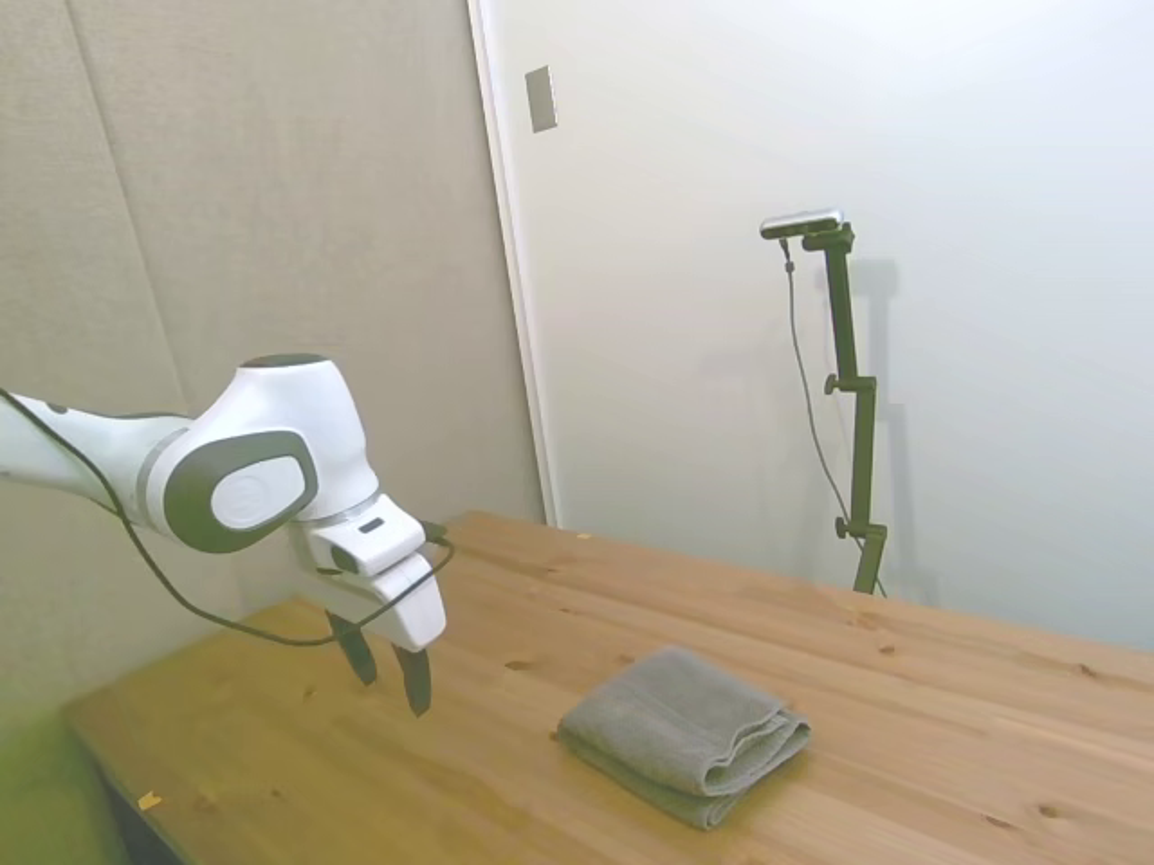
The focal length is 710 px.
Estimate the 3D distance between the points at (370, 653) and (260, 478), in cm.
28.2
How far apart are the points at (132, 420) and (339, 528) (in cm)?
19.1
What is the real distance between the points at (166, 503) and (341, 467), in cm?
13.2
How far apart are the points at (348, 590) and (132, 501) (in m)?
0.189
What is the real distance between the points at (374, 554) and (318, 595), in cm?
15.9
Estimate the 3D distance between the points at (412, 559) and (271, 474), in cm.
13.7
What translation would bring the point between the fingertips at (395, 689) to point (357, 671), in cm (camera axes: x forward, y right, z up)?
1.4, -4.2, 1.3
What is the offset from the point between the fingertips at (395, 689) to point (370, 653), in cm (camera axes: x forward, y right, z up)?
2.2, -3.1, 2.9
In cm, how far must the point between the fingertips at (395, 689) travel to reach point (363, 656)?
4.8
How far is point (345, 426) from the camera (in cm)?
58.7
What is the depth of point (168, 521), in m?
0.502
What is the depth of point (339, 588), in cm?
65.0
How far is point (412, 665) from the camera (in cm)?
64.5
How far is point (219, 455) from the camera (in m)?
0.505
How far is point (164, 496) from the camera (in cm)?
49.7
